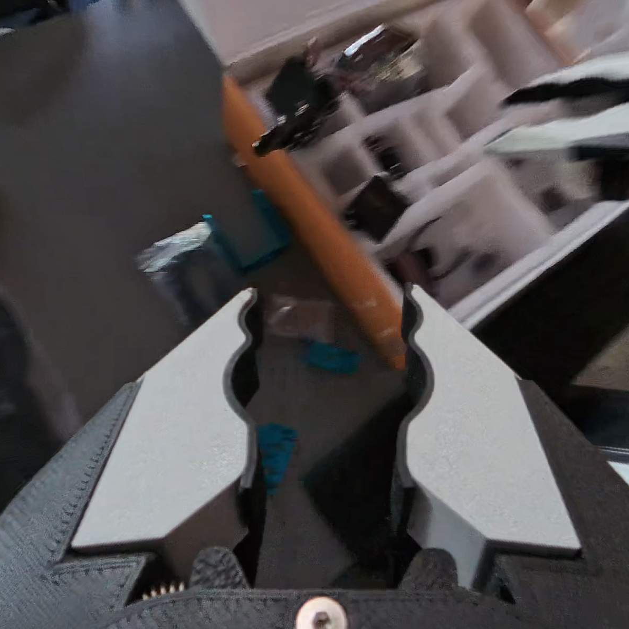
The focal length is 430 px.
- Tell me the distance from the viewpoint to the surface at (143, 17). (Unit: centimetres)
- 44.9 cm
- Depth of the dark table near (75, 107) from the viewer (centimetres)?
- 41.3 cm
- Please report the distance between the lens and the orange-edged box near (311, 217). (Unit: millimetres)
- 356 mm
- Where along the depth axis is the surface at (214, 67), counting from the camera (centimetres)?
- 45.1 cm
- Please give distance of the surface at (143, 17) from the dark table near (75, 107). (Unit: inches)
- 4.9 in
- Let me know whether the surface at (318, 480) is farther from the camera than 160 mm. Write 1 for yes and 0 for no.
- 1
